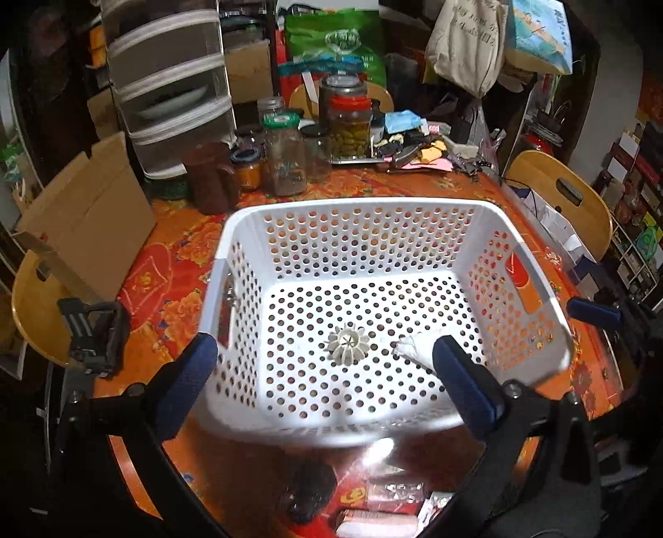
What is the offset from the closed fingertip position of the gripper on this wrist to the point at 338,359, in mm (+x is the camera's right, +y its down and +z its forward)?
(16, 68, 127)

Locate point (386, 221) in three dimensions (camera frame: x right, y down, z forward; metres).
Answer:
(0.068, -0.043, 0.267)

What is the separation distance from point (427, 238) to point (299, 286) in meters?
0.169

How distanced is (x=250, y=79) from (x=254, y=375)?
81.8 cm

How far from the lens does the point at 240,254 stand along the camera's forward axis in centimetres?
23.4

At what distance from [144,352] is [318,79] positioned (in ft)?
3.072

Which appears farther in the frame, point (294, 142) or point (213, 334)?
point (294, 142)

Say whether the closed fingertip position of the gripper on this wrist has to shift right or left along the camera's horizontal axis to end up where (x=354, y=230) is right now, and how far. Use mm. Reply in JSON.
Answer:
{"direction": "right", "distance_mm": 33}

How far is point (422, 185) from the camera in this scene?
47.8 centimetres

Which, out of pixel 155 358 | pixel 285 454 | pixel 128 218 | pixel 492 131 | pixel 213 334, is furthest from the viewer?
pixel 492 131

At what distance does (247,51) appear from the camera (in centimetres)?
55.6

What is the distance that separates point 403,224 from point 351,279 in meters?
0.099

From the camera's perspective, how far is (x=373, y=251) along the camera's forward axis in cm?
29.7

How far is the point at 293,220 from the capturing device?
25.6 centimetres

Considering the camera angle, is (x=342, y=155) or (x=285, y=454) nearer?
(x=285, y=454)

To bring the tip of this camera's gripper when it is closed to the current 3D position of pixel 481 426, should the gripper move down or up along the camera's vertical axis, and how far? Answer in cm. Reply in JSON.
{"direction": "down", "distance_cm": 2.0}

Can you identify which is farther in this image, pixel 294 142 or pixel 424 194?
pixel 424 194

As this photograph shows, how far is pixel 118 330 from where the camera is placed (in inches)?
9.97

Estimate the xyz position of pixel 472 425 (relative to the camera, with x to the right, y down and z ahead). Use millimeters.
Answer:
(52, 57, 64)

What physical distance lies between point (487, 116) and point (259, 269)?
0.935 m

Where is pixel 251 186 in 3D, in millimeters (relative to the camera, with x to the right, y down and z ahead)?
(-135, -140, 449)

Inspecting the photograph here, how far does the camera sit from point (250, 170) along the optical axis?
42.7cm

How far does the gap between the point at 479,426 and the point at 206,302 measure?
0.598 feet

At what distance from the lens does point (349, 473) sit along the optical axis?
0.608 feet

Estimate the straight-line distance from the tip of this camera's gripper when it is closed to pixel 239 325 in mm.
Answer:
121

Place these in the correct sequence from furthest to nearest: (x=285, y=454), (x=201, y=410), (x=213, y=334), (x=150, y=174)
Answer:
1. (x=150, y=174)
2. (x=285, y=454)
3. (x=213, y=334)
4. (x=201, y=410)

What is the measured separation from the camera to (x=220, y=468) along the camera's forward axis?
0.182m
